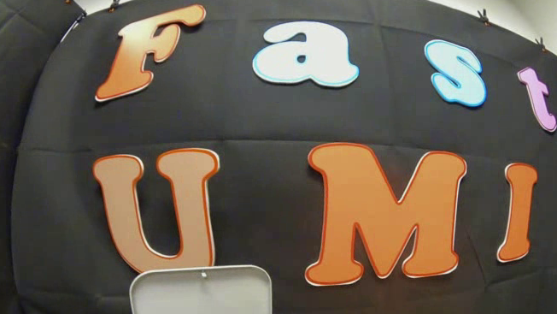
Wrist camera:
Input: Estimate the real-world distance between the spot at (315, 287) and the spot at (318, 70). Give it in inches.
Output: 22.0 inches
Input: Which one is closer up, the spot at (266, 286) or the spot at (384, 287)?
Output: the spot at (266, 286)
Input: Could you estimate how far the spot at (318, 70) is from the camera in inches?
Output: 24.6 inches
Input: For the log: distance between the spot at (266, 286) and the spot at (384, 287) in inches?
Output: 12.2 inches
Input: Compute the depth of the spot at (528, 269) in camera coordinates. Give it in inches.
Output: 19.7 inches
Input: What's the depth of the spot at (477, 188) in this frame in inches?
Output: 21.6 inches
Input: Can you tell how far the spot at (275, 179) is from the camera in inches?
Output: 21.7 inches
